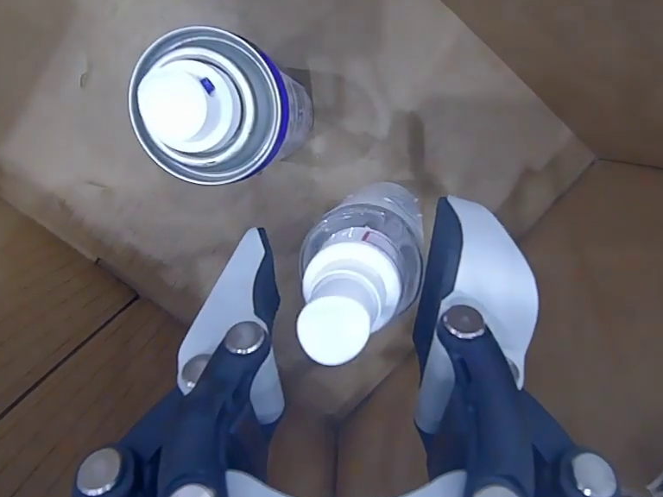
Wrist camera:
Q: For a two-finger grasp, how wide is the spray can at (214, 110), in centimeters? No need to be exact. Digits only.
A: 5
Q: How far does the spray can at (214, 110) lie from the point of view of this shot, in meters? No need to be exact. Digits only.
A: 0.11
